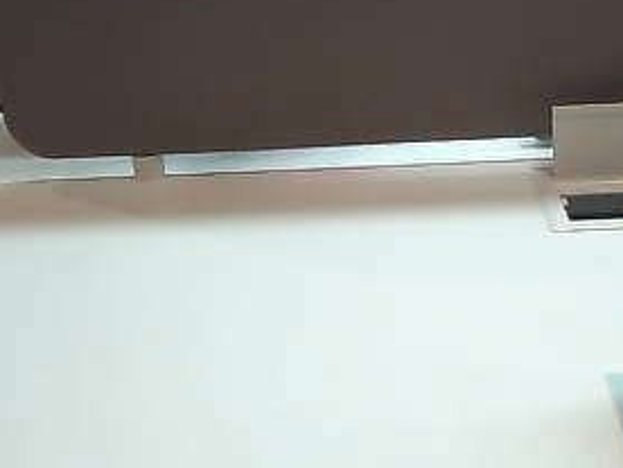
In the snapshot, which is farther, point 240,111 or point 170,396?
point 240,111

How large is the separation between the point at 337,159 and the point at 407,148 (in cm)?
5.7

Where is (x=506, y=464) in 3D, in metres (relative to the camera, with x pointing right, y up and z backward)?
(0.082, -0.097, -0.424)

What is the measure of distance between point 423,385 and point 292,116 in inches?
13.69

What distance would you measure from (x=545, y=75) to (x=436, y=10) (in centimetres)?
9.5

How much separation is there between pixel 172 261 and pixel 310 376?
0.188 meters

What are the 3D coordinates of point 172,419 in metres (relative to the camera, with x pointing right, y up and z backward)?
(-0.065, -0.087, -0.487)

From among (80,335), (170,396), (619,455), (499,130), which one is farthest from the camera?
(499,130)

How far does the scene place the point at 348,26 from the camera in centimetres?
75.3

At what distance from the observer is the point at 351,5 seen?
29.42 inches

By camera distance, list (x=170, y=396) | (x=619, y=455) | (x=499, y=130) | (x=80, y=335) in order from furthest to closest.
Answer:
(x=499, y=130) > (x=80, y=335) > (x=170, y=396) > (x=619, y=455)

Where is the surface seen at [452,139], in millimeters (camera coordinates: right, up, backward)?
(108, 73, -782)

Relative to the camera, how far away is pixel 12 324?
60.1cm

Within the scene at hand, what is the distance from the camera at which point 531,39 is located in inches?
29.26

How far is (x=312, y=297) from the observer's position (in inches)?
23.53

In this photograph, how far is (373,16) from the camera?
2.457 ft

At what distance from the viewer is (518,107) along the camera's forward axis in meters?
0.768

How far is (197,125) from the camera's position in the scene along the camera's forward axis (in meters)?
0.801

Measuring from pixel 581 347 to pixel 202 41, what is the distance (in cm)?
39.2

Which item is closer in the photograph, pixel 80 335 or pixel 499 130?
pixel 80 335

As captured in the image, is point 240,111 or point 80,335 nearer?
point 80,335

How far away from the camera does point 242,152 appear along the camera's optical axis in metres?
0.810

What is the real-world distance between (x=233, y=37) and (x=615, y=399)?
0.425 meters
